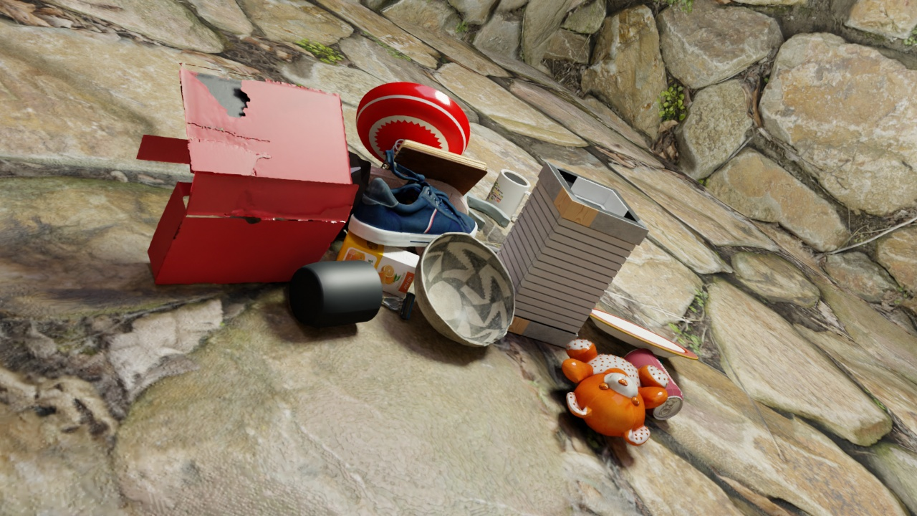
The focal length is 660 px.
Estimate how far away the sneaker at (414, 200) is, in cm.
107.1
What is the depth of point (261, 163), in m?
0.73
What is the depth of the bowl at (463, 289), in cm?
99.0
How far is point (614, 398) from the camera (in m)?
0.92
